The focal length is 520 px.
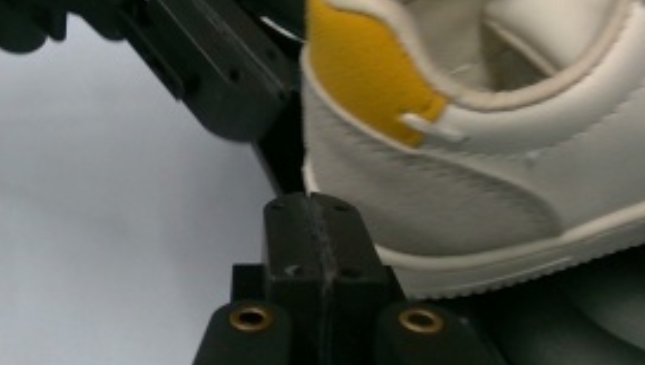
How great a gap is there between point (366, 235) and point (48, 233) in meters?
0.229

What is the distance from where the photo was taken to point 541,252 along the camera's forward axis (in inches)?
5.08

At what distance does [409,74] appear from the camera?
101 mm

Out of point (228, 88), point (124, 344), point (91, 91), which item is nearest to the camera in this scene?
point (228, 88)

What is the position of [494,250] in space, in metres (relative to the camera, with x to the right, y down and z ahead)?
(0.041, 0.017, 0.131)

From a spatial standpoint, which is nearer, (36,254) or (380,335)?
(380,335)

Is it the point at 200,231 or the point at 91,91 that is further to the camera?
the point at 91,91

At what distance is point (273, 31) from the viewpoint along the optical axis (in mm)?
212

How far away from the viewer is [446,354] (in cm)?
6.5

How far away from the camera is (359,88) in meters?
0.107

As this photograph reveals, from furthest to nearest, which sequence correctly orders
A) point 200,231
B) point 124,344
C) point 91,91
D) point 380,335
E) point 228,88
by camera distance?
point 91,91
point 200,231
point 124,344
point 228,88
point 380,335

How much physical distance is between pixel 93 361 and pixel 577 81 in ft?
0.699

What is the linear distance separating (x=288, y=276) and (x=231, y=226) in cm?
20.0

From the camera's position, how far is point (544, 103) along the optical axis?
10.0 centimetres

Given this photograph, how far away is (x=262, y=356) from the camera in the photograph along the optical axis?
62 mm

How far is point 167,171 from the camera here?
0.295 m

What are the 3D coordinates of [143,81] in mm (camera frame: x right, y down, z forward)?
(-124, -70, 347)

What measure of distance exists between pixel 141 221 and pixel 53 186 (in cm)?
6.1

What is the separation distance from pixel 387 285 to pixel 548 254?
0.066 meters

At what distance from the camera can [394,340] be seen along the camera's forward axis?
6.8 centimetres

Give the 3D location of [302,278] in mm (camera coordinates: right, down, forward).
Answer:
(-3, 15, 78)

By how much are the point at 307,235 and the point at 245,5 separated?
16.7cm

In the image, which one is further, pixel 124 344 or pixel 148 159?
pixel 148 159
